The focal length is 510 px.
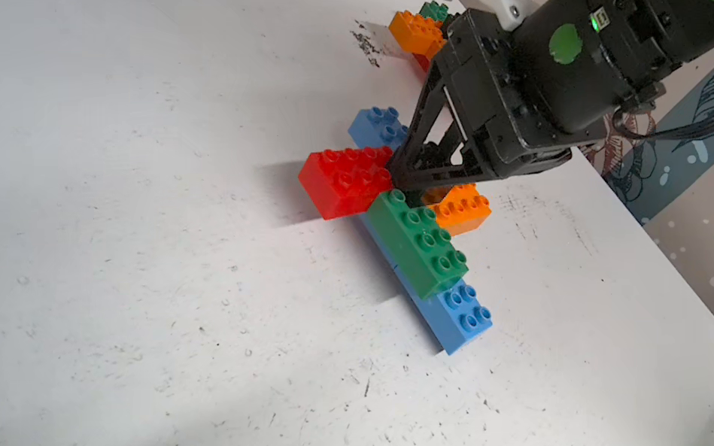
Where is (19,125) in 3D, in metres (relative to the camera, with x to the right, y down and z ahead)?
(-0.166, -0.043, 0.282)

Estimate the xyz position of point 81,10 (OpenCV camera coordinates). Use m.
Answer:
(-0.170, -0.122, 0.358)

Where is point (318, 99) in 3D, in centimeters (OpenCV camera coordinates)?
(-2.7, -9.1, 42.9)

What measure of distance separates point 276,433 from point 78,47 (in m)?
0.248

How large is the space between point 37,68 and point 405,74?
0.323 meters

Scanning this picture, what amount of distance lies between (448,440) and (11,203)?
0.245 m

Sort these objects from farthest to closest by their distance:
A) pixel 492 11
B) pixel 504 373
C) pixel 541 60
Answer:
pixel 504 373 > pixel 492 11 > pixel 541 60

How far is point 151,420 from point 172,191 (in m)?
0.125

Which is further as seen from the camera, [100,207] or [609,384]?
[609,384]

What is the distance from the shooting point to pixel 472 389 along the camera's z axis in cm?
31.2

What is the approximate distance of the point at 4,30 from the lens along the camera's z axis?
12.50 inches

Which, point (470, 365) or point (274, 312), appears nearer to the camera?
point (274, 312)

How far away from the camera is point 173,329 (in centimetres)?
24.9

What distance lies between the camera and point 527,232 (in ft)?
1.521

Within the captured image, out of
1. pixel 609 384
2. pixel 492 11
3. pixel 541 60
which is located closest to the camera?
pixel 541 60

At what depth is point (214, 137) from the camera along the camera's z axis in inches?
13.54

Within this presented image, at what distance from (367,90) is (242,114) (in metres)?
0.144

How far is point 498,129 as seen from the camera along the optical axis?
231mm

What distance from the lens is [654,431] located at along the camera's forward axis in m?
0.374

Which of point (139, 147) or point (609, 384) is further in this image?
point (609, 384)

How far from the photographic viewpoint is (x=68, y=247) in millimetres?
252

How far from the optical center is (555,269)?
1.472 feet

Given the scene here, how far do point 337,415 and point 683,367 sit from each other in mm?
392
